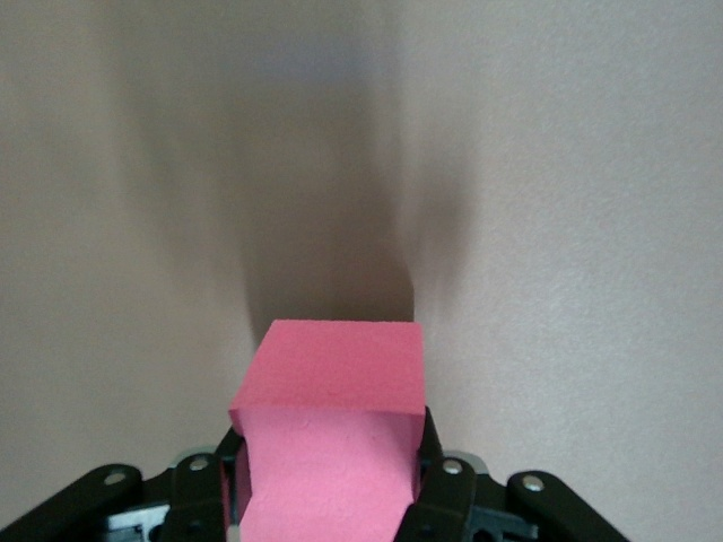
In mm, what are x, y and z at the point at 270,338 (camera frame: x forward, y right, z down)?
(161, -35, 23)

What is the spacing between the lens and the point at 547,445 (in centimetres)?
19.5

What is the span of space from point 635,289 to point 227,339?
6.91 inches

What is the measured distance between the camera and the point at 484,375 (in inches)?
7.47

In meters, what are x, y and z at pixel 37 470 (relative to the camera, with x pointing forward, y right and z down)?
(0.259, -0.195, 0.116)

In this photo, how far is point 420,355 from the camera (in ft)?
0.491

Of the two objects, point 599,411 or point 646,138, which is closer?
point 646,138

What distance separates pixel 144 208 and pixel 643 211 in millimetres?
202

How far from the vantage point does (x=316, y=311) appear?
19.4 centimetres

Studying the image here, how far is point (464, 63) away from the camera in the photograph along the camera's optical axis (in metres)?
0.154

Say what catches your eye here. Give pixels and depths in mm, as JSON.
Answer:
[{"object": "block", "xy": [334, 428], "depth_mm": 124}]

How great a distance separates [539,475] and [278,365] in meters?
0.083

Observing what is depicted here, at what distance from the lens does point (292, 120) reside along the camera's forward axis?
0.170 metres

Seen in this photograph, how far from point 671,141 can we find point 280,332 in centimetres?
15.4

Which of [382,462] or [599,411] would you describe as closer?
[382,462]

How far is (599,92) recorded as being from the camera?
14.9 cm

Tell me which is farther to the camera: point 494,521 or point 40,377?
point 40,377

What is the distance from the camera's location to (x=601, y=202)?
16.0 cm
